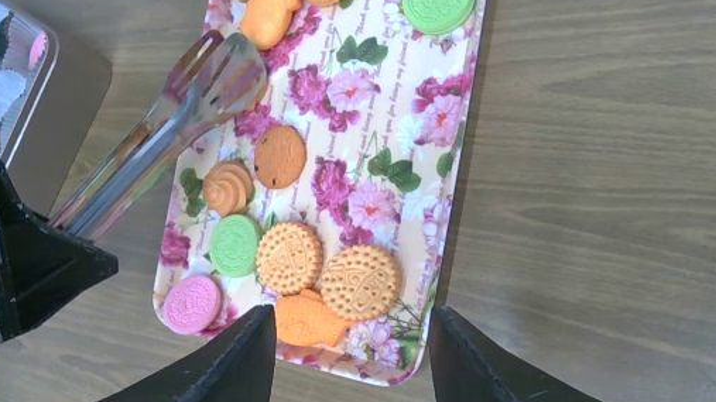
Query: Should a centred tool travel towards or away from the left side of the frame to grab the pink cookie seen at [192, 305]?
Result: towards
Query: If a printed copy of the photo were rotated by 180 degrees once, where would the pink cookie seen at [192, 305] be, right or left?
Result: right
